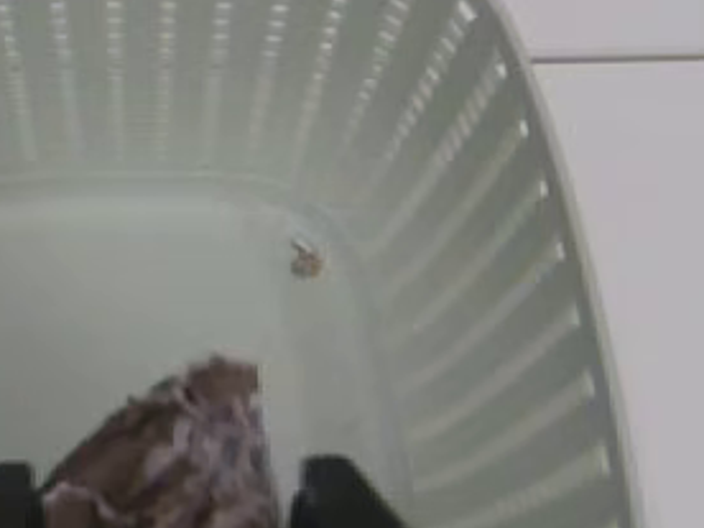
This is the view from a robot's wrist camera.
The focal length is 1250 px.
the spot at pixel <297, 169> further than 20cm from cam Yes.
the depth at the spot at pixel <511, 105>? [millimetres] Depth: 212mm.
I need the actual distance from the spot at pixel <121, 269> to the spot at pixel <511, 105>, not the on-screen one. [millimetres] My estimate is 107mm.
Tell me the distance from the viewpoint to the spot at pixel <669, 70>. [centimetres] It's roughly 32.0cm from the lens.
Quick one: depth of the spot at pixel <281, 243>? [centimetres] Somewhere near 28.7cm.
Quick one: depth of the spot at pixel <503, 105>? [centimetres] 21.5cm.
